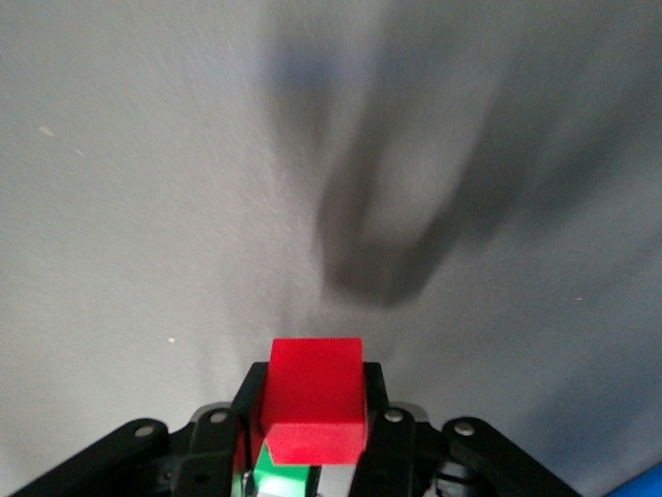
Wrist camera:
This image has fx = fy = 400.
I'd like the distance from the camera to point x=271, y=153. (Unit: inches) Tell me briefly.
=> Estimated at 5.6 inches.
Which is closest to the camera between point x=157, y=97 and point x=393, y=381? Tell me briefly.
=> Point x=157, y=97 is in front.
What's the 3D distance point x=156, y=287 to point x=271, y=153 in inches? Tell me briefly.
=> It comes to 4.0 inches.
I'd like to know which is nearer the camera: point x=156, y=287 or point x=198, y=188. Tell me briefly.
=> The closer one is point x=198, y=188.
